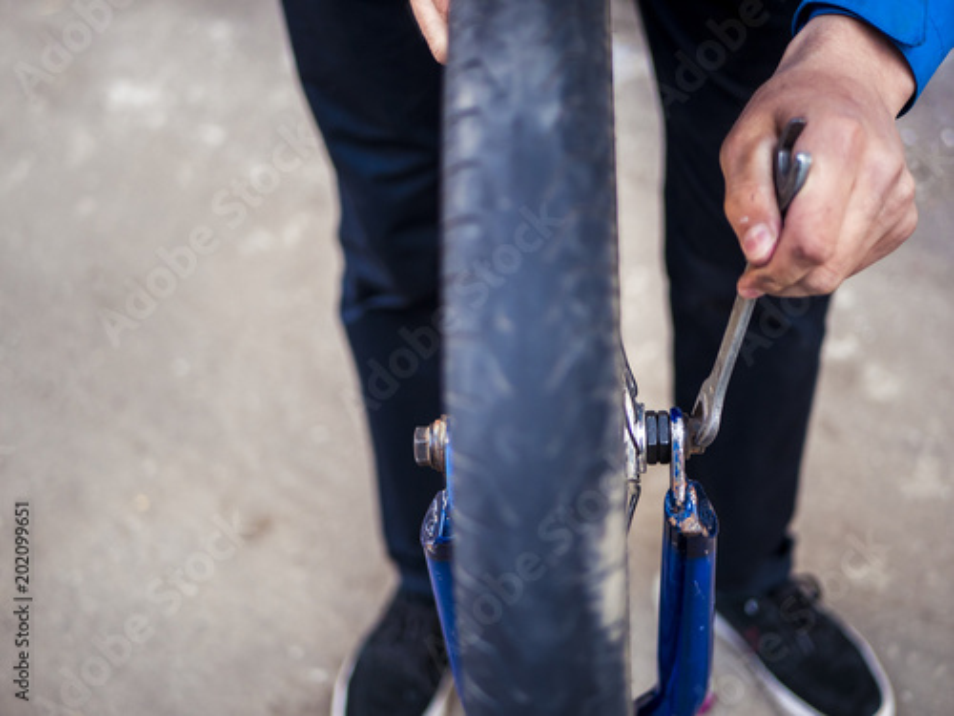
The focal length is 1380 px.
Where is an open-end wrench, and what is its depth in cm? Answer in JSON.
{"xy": [745, 306], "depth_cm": 58.1}
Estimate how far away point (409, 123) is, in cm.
78.8
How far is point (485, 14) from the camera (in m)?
0.506
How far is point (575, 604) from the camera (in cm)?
51.0
